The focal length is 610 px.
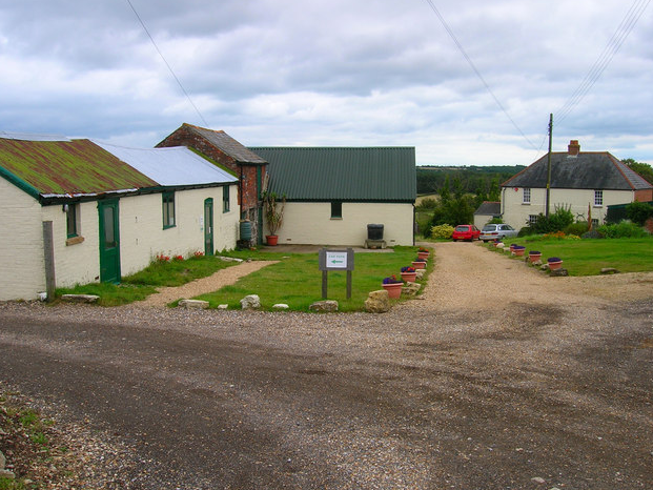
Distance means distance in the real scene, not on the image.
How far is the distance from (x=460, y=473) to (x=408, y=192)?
2847cm

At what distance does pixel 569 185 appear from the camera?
5387 centimetres

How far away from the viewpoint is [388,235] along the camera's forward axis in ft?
109

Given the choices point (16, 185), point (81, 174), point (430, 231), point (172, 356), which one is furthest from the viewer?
point (430, 231)

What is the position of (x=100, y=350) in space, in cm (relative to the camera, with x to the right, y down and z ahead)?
(-345, 161, 930)

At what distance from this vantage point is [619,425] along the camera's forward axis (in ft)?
22.0

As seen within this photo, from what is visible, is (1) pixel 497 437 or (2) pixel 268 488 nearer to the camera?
(2) pixel 268 488

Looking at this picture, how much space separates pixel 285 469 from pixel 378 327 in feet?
20.6

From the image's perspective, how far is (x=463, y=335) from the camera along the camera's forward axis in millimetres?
10994

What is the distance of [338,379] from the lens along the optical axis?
8198 mm

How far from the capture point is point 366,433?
639 cm

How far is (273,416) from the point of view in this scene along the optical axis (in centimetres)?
679

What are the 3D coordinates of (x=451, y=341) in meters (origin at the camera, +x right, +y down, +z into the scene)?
(2.18, 1.67, 10.58)

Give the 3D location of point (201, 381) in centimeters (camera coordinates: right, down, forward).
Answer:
(-163, 178, 795)

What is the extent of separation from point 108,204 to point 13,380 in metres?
9.15

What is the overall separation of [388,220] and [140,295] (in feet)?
67.5

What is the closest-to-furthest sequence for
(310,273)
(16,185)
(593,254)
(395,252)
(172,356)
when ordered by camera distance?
(172,356), (16,185), (310,273), (593,254), (395,252)

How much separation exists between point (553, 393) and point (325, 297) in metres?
7.14

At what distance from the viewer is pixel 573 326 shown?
38.7 feet

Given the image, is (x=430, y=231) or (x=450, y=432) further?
(x=430, y=231)

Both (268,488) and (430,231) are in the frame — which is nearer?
(268,488)

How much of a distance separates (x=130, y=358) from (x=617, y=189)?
50.9 meters

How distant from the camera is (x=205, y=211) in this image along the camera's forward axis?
80.2 feet
